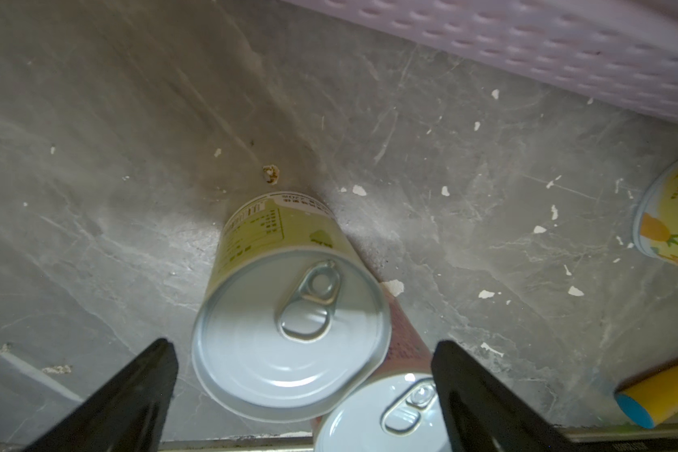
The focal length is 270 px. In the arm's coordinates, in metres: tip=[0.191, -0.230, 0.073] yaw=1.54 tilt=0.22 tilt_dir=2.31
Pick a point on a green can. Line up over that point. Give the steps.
Green can: at (287, 298)
Where the gripper would land: (296, 335)
Offset right in the image: about -0.002 m
Offset up in the image: about 0.016 m
Image right, in the arm's axes = (cos(yaw), sin(yaw)) = (cos(1.54), sin(1.54)) = (0.031, 1.000)
Image up, in the arm's axes = (-sin(yaw), cos(yaw)) = (-1.000, 0.031)
Move = offset right * image right + offset up * image up = -0.002 * (0.031, 1.000) + 0.016 * (-1.000, 0.031) = (-0.016, -0.002) m
Goal = tip + move = (0.191, -0.230) + (-0.016, -0.002) = (0.175, -0.232) m
Length of the move = sqrt((-0.016)^2 + (-0.002)^2) = 0.016 m
Already lined up (within 0.02 m)? 0.016 < 0.02, so yes
